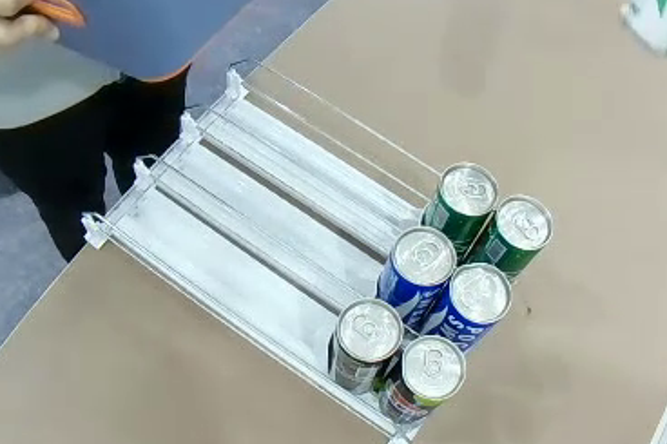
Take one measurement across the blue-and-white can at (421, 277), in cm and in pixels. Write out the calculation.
Real size: about 4.8 cm
Opposite edges: (389, 257), (441, 290)
Size in pixels = sqrt((441 - 389)^2 + (290 - 257)^2) = 62 px
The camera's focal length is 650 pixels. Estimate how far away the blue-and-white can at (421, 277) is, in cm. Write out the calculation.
Depth = focal length * real size / size in pixels = 650 * 4.8 / 62 = 50.3 cm
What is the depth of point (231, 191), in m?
0.657
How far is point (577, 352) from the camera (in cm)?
65.8
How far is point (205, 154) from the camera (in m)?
0.668
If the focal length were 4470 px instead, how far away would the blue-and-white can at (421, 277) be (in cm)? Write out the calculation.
Depth = focal length * real size / size in pixels = 4470 * 4.8 / 62 = 346.1 cm
